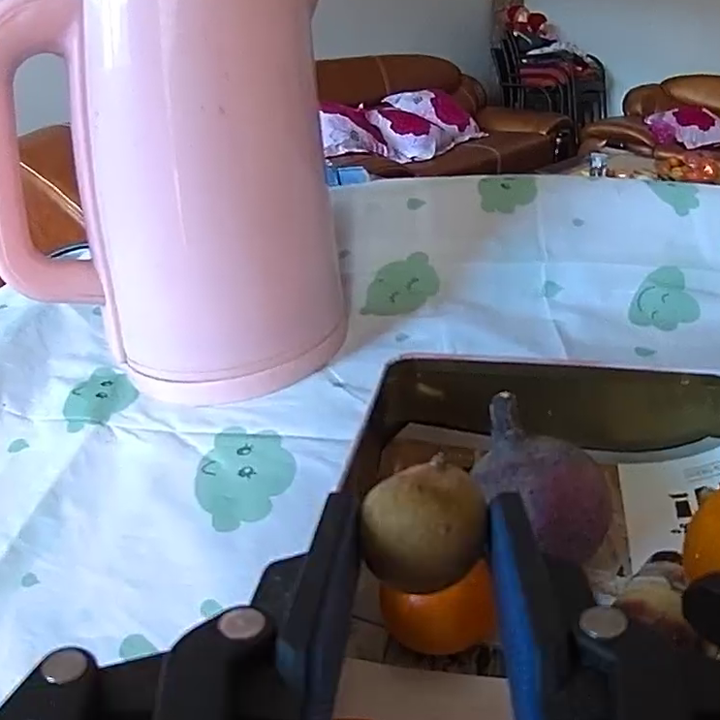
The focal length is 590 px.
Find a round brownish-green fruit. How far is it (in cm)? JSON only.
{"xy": [421, 518], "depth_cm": 10.7}
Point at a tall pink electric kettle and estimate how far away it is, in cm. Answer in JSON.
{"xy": [184, 42], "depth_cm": 21.7}
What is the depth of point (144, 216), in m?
0.250
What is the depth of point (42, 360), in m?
0.310
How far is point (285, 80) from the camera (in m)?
0.255
